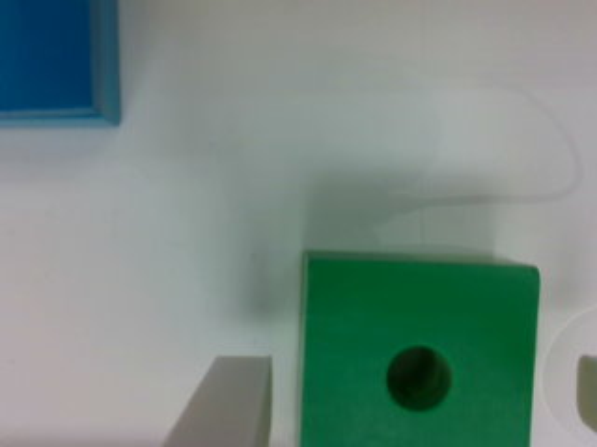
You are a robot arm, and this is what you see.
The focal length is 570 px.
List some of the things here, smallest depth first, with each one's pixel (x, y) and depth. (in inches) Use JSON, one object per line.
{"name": "blue block", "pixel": [58, 58], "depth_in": 5.6}
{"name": "green block with hole", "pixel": [398, 352], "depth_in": 5.7}

